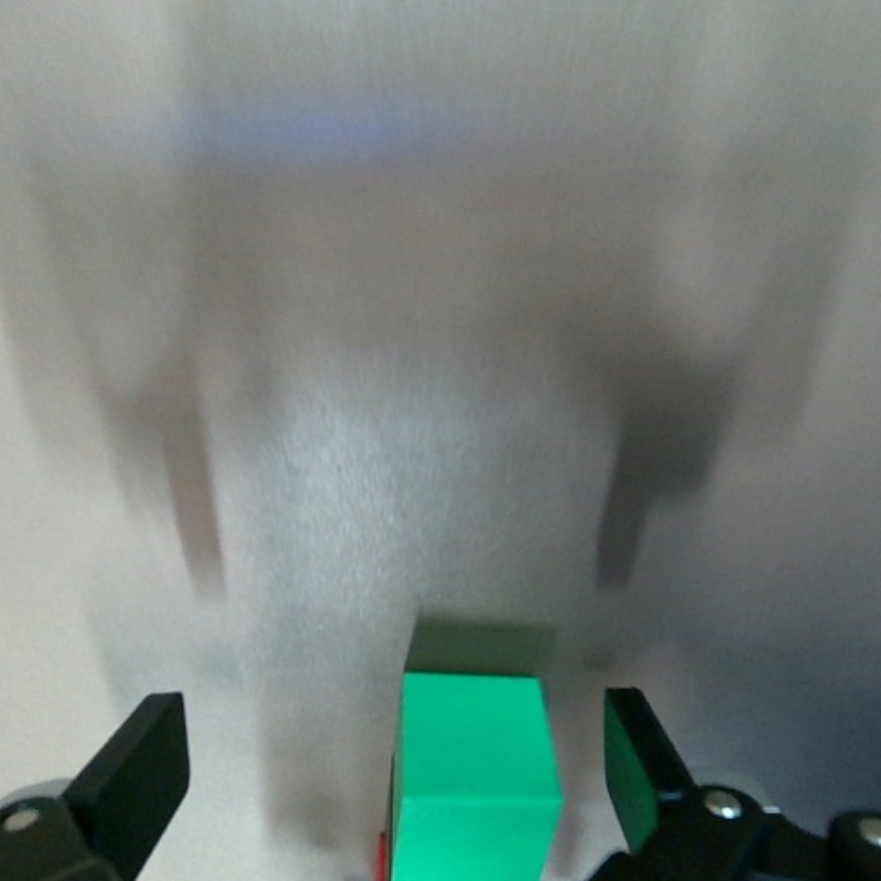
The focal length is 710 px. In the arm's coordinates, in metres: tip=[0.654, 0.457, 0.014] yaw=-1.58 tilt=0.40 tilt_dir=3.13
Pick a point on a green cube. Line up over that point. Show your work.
Green cube: pixel (476, 769)
Going straight down, the gripper lands at: (396, 701)
Error right in the picture ≈ 0.018 m
Error up in the picture ≈ -0.004 m
Picture right, in the arm's axes = (cos(yaw), sin(yaw)) = (cos(-1.58), sin(-1.58)) = (-0.009, -1.000)
Picture up, in the arm's axes = (-sin(yaw), cos(yaw)) = (1.000, -0.009)
Move = error right × picture right + error up × picture up = 0.018 × (-0.009, -1.000) + (-0.004) × (1.000, -0.009) = (-0.004, -0.018) m
New position = tip + move = (0.654, 0.457) + (-0.004, -0.018) = (0.650, 0.439) m
Distance to move = √((-0.004)² + (-0.018)²) = 0.018 m
Already lined up (within 0.02 m)? 0.018 < 0.02, so yes
